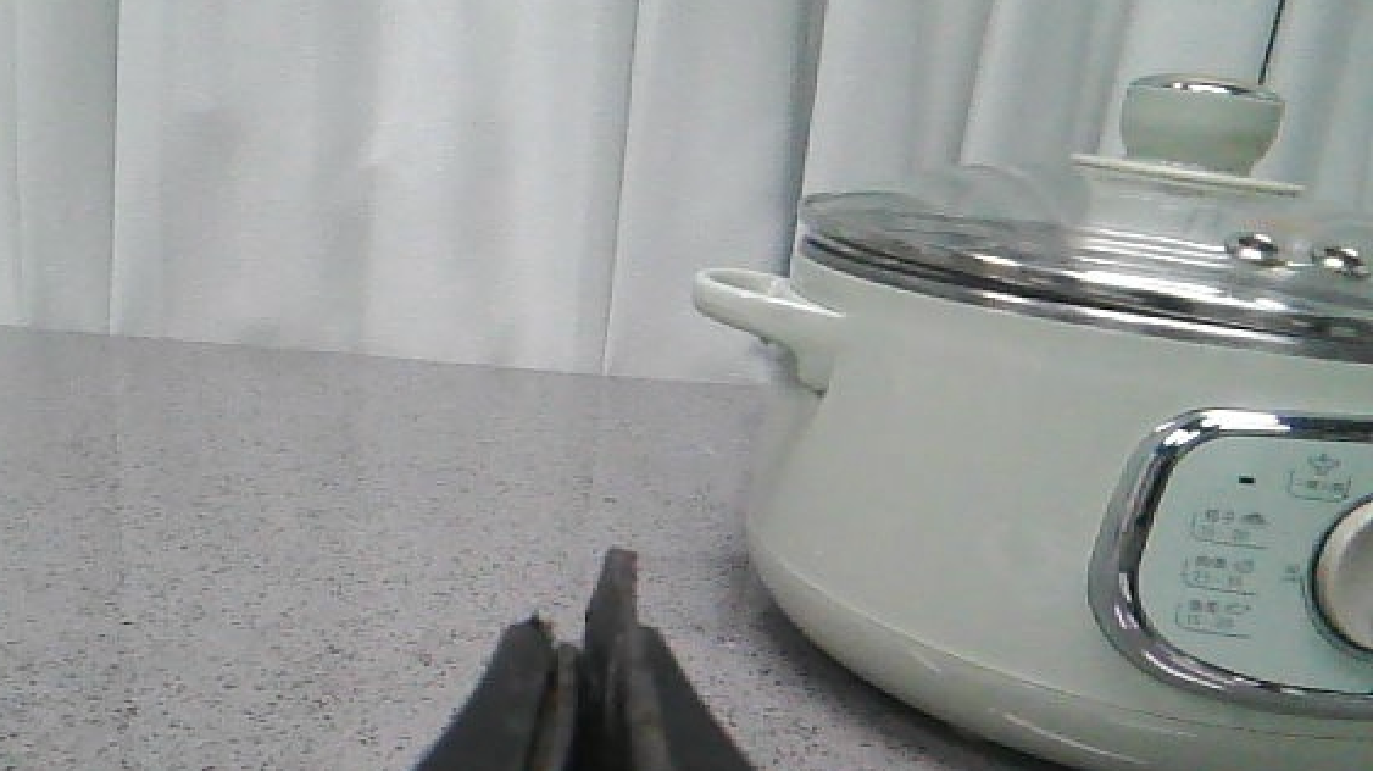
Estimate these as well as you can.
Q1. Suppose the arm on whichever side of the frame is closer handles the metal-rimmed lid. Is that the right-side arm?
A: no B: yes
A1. B

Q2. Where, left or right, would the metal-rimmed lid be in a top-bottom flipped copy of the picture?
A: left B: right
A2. B

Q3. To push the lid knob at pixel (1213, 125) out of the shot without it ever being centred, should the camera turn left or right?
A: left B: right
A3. A

